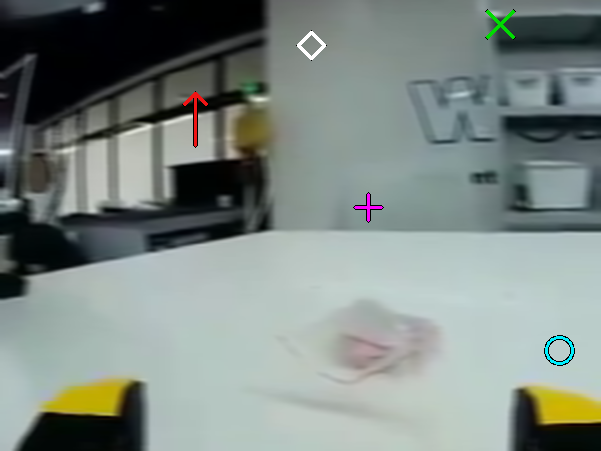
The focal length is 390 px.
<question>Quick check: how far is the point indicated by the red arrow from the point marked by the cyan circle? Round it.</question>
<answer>Around 4.4m.</answer>
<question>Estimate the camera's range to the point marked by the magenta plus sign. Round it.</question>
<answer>Around 2.8m.</answer>
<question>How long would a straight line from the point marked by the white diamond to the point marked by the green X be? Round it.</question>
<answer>Around 1.4m.</answer>
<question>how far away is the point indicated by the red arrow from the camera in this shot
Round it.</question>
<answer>Around 4.1m.</answer>
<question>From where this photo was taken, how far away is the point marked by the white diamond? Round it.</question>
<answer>Around 2.8m.</answer>
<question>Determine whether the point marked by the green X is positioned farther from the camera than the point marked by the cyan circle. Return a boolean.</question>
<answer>True</answer>
